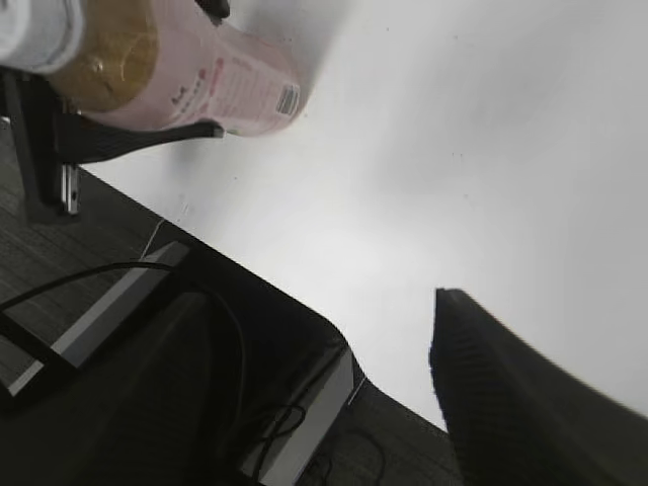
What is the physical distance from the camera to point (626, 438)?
0.064m

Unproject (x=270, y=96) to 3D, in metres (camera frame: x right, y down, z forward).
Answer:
(-0.033, -0.075, 0.292)

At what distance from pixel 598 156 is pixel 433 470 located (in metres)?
1.016

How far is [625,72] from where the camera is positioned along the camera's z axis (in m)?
0.303

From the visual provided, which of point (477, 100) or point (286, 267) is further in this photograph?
point (286, 267)

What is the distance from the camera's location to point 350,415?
1.151m

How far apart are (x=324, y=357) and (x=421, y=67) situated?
0.574 metres

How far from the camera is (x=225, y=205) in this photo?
0.371 m

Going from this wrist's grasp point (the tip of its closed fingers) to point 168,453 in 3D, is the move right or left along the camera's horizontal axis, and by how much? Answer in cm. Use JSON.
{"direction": "left", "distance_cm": 2.8}

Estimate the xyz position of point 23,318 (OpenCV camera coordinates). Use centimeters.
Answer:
(-81.4, 25.3, 134.9)

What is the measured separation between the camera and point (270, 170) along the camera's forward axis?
0.360 meters

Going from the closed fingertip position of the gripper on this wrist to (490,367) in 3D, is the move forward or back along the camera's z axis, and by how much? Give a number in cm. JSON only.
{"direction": "back", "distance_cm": 3.6}

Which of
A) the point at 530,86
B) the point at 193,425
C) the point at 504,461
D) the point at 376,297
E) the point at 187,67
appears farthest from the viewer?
the point at 376,297

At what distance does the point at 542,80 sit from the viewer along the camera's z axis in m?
0.314

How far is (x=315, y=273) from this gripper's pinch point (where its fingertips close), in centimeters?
24.1

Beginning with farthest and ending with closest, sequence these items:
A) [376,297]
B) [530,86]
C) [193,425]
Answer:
[376,297]
[530,86]
[193,425]

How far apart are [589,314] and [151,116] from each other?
0.289 metres

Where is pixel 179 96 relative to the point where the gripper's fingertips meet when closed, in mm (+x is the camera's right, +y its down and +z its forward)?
(-60, -79, 88)

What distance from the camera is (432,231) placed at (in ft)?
1.114

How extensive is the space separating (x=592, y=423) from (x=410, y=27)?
303mm

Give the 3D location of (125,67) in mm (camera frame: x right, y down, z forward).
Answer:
(-73, -57, 181)

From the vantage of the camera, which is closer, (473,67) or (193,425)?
(193,425)

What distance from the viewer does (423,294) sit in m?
0.346

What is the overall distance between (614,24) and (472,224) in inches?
5.72

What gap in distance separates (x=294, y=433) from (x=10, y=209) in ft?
3.457

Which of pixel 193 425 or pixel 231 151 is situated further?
pixel 231 151

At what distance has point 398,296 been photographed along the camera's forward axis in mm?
351
